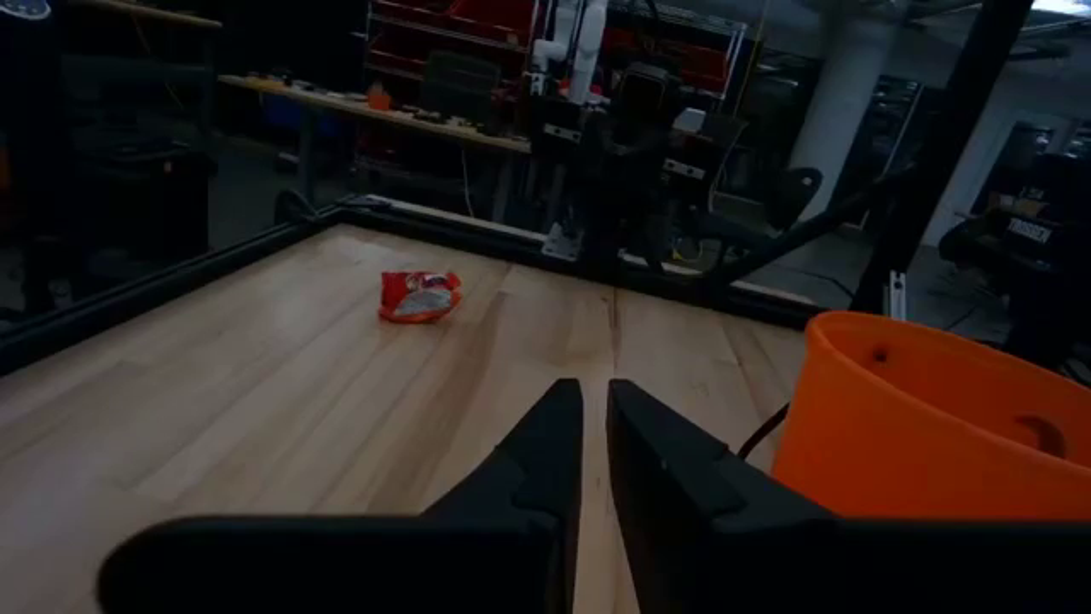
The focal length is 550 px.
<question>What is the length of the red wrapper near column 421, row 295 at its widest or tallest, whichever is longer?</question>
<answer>Roughly 7.4 centimeters at its longest.</answer>
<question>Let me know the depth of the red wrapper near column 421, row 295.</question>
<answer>I'd estimate 52.8 centimeters.</answer>
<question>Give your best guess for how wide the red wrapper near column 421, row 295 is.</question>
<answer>About 5.1 centimeters.</answer>
